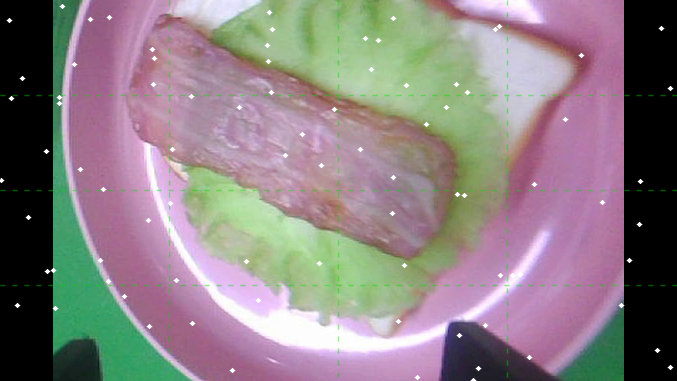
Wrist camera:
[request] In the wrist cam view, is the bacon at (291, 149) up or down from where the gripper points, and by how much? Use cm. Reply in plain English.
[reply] 1.7 cm up.
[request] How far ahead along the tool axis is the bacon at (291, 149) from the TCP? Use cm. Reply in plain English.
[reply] Approx. 10.5 cm.
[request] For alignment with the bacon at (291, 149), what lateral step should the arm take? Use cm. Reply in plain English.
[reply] Looks like 1.3 cm right.
